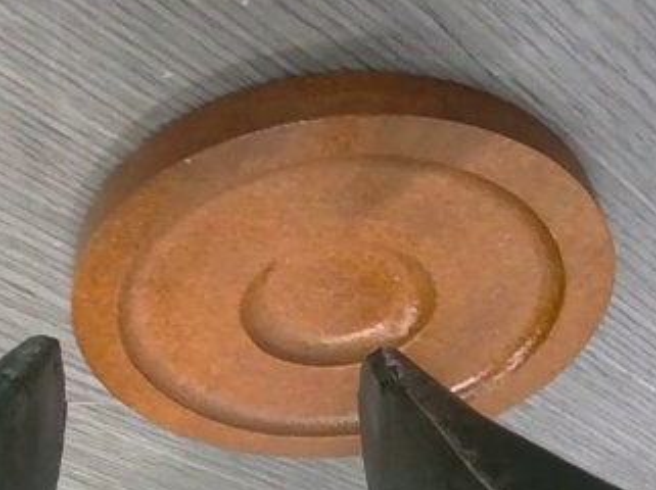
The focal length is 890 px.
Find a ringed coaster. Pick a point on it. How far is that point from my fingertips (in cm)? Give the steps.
Where the fingertips would meet: at (208, 359), depth ≈ 14.9 cm
Ringed coaster: at (354, 215), depth ≈ 16.5 cm
Ahead = object depth − fingertip depth = 16.5 − 14.9 = 1.6 cm
Right of the fingertips ≈ 2.7 cm
Down from the fingertips ≈ -2.5 cm
Total distance = √(ahead² + right² + down²) = √(1.6² + 2.7² + (-2.5)²) = 4.0 cm
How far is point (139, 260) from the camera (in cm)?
17.0
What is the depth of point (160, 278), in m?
0.175
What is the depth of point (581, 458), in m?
0.250
